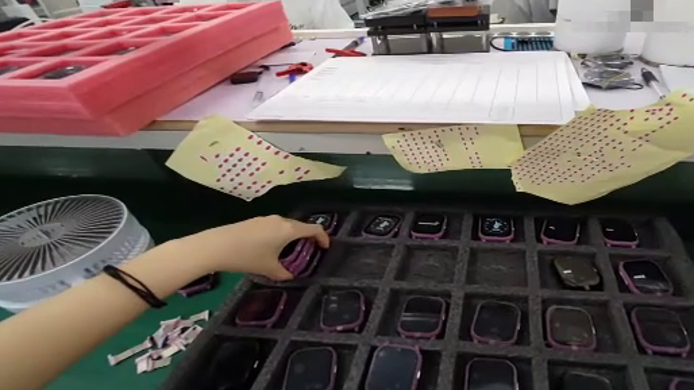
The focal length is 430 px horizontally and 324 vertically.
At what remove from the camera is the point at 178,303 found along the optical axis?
568mm

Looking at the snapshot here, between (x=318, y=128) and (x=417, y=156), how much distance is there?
0.10m

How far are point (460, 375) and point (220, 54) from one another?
1.631 feet

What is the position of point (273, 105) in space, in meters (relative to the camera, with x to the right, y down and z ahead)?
(-0.069, -0.119, 0.441)

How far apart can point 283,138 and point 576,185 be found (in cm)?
29.2

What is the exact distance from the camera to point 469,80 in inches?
16.48

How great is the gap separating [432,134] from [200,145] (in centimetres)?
24.9

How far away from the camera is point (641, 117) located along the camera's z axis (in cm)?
29.1

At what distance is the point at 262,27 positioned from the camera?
22.69 inches

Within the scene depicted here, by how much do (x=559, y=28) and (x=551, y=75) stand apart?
0.14 m

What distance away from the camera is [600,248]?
40.9cm

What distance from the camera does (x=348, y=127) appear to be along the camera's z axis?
40.3 centimetres

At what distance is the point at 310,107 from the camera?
0.42 metres

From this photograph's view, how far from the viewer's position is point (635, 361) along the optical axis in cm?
30.7

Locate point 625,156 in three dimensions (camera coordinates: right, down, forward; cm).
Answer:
(24.0, -4.3, 32.9)

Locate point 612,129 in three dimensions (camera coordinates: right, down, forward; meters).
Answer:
(0.214, -0.070, 0.308)

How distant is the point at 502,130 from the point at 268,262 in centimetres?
26.3

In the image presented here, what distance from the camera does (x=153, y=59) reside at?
1.456 feet
